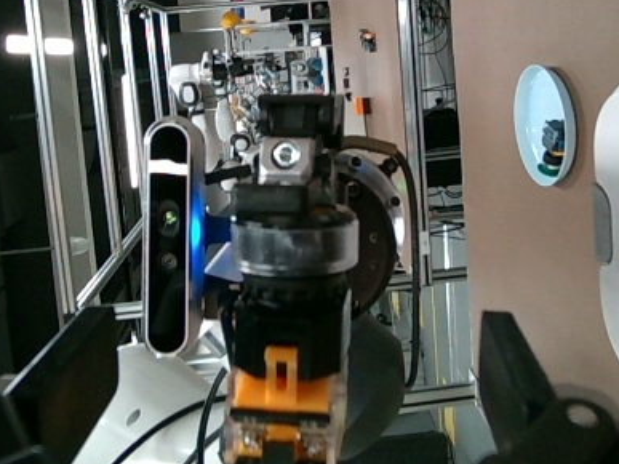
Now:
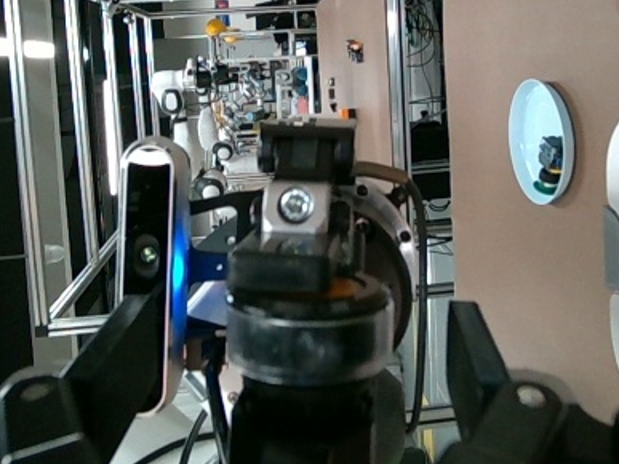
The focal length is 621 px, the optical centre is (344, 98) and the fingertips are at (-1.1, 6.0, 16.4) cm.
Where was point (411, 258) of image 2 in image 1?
[400, 221]
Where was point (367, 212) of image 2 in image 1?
[359, 178]
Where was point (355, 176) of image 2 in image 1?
[347, 146]
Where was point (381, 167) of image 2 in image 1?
[373, 140]
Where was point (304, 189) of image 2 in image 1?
[292, 143]
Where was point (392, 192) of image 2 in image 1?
[384, 163]
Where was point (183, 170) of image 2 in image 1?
[199, 146]
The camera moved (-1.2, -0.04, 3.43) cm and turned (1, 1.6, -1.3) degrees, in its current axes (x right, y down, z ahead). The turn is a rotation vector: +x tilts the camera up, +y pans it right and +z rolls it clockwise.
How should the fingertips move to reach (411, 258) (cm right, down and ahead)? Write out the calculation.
Match in image 1: (400, 221)
Lens distortion: small
Corrected for the turn = (400, 221) rotated by (-1, -1.6, 1.3) degrees = (380, 233)
Parallax in x = 380 - 411 = -31 px
Pixels from centre = 380 - 344 = 36 px
Depth = (focal length * move right - pixels from centre * move ahead) / parallax = (621 * (-1.2) - 36 * 3.43) / (-31) = (-745.2 - 123.48) / (-31) = -868.68 / (-31) = 28.0 cm
Right of the camera = (x - centre x) * depth / focal length = (411 - 344) * 28.0 / 621 = 3.0 cm
Down from the camera = (y - centre y) * depth / focal length = (258 - 98) * 28.0 / 621 = 7.2 cm
From the fingertips = (right, down, depth) - fingertips = (3.0, 7.2, 28.0) - (-1.1, 6.0, 16.4) = (4.1, 1.2, 11.6) cm
Would closing now pinch that exact spot? no
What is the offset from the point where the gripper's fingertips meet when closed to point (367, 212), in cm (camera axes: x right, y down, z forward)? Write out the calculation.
Match in image 1: (359, 178)
Lens distortion: small
Corrected for the turn = (359, 178) rotated by (-1, -1.6, 1.3) degrees = (340, 189)
Parallax in x = 340 - 367 = -27 px
Pixels from centre = 340 - 344 = -4 px
Depth = (focal length * move right - pixels from centre * move ahead) / parallax = (621 * (-1.2) - (-4) * 3.43) / (-27) = (-745.2 - (-13.72)) / (-27) = -731.48 / (-27) = 27.1 cm
Right of the camera = (x - centre x) * depth / focal length = (367 - 344) * 27.1 / 621 = 1.0 cm
Down from the camera = (y - centre y) * depth / focal length = (212 - 98) * 27.1 / 621 = 5.0 cm
From the fingertips = (right, down, depth) - fingertips = (1.0, 5.0, 27.1) - (-1.1, 6.0, 16.4) = (2.1, -1.0, 10.7) cm
Would closing now pinch that exact spot? no
